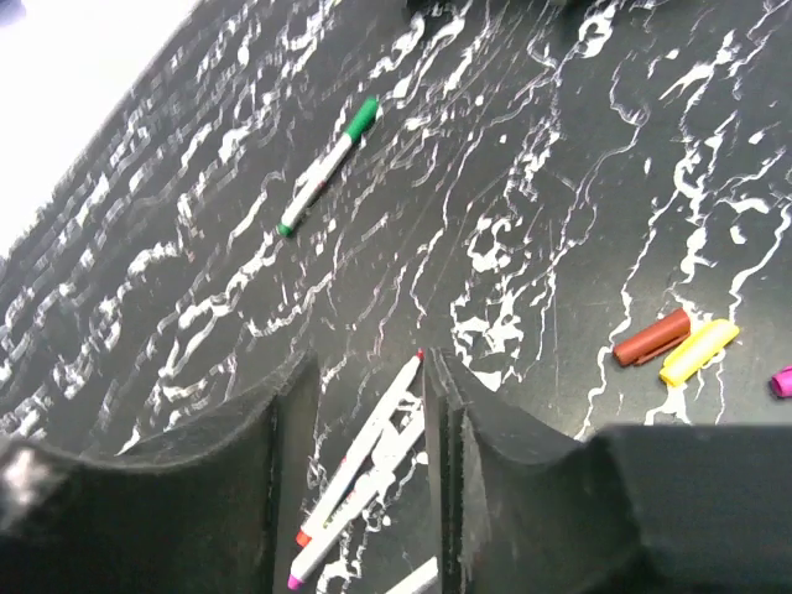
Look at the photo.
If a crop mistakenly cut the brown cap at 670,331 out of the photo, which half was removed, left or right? Right.
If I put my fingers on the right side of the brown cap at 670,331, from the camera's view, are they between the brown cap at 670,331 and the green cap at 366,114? No.
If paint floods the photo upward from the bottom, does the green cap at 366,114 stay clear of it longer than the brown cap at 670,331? Yes.
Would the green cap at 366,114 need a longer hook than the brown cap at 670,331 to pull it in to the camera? Yes.
